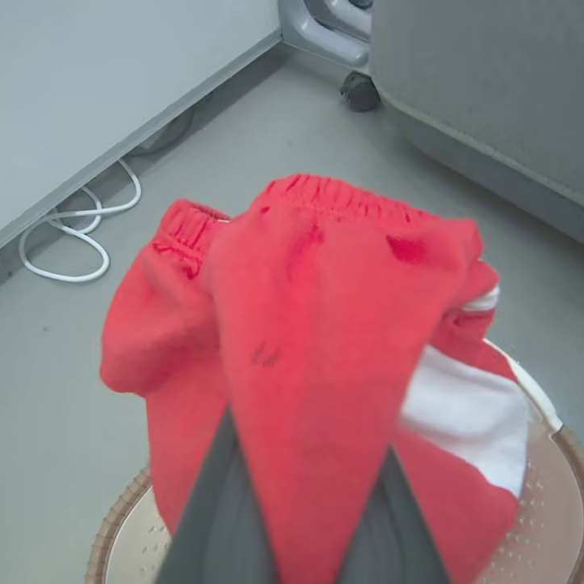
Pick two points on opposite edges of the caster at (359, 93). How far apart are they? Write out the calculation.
Actual size ≈ 6.0 cm
Endpoints: (350, 73), (367, 111)
Apparent size = √((367 − 350)² + (111 − 73)²) = 42 px
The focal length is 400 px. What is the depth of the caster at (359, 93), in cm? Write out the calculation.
Distance from the camera = focal length × actual size / apparent size = 400 × 6.0 / 42 = 57.1 cm
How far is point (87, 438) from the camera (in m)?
0.424
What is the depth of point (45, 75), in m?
0.417
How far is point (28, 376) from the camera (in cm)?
46.5
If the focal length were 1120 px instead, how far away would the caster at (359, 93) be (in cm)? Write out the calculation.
Distance from the camera = focal length × actual size / apparent size = 1120 × 6.0 / 42 = 160.0 cm
